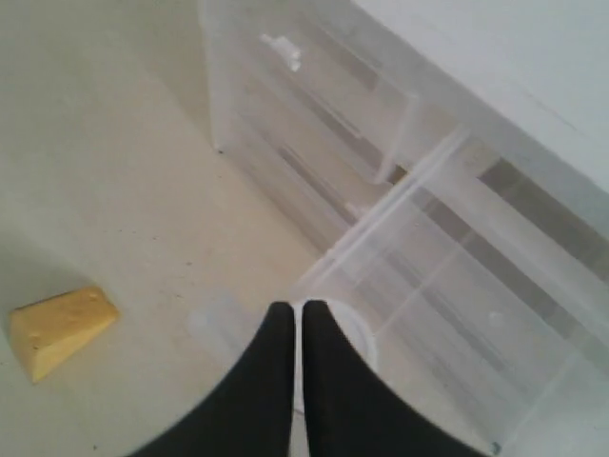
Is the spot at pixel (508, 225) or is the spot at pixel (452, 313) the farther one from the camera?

The spot at pixel (452, 313)

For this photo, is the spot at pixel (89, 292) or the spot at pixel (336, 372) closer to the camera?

The spot at pixel (336, 372)

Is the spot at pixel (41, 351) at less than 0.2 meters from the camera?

No

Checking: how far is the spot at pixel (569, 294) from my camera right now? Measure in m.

0.245 meters

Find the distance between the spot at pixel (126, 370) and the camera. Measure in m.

0.345 meters

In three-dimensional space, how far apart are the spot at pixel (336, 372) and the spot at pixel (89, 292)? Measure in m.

0.332 meters

